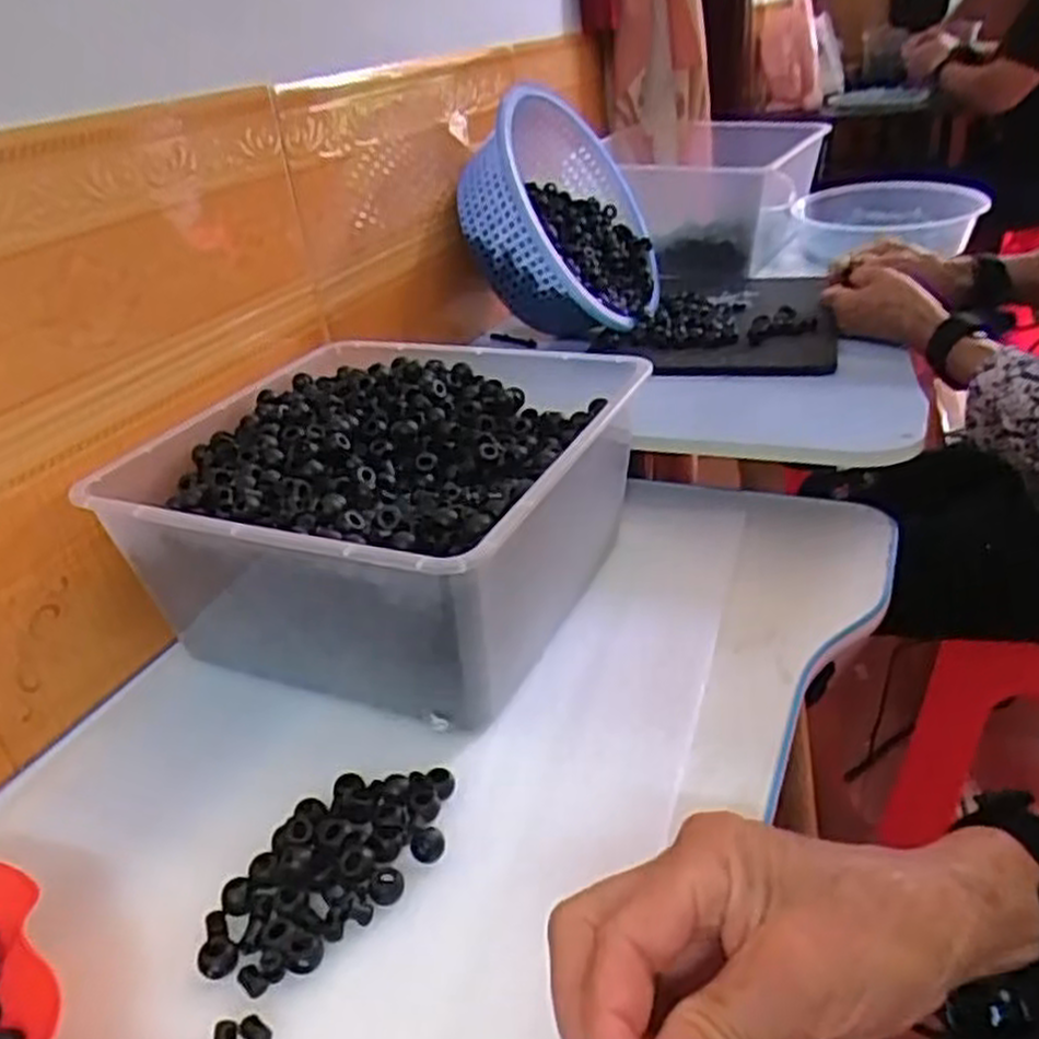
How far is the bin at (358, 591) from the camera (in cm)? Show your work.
Endpoints: (69, 493), (626, 493)
True size: about 39.9 cm
Size in pixels = 626 - 69 = 557 px
Focal length: about 870 px
Depth = focal length * true size / size in pixels = 870 * 39.9 / 557 = 62.3 cm
